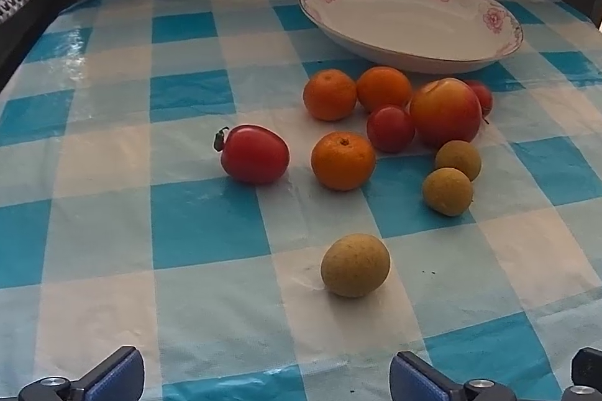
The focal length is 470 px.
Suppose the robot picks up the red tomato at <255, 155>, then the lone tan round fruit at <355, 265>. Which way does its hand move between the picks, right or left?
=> Right
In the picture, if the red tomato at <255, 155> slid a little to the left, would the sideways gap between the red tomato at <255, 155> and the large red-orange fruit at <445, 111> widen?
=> Yes
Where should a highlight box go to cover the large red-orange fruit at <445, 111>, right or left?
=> Right
